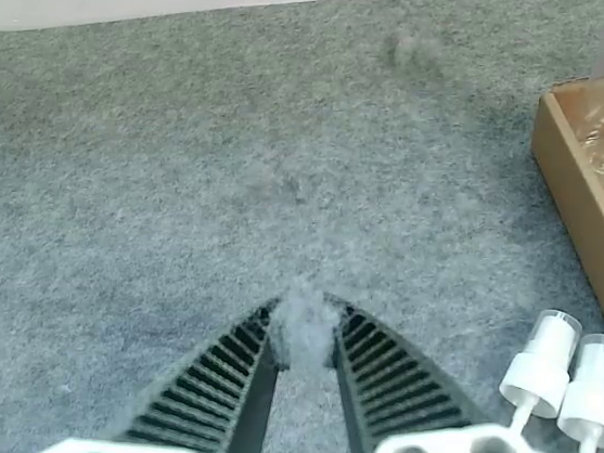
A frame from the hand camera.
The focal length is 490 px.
the point at x=510, y=109 distance to camera (centimetres): 29.8
the point at x=428, y=182 distance from lens (centimetres): 27.8
measured depth of the point at x=177, y=190 (centimetres): 30.9
the point at x=578, y=60 camera depth (centimetres): 31.1
Euclidean the point at x=313, y=137–the point at x=214, y=297 (centimetres): 12.1
depth of the point at x=313, y=137 (centimetres): 31.4
nearer to lens (the point at x=110, y=96 / the point at x=214, y=297): point at x=214, y=297
distance from the point at x=110, y=96 to the point at x=510, y=109 (centimetres): 28.1
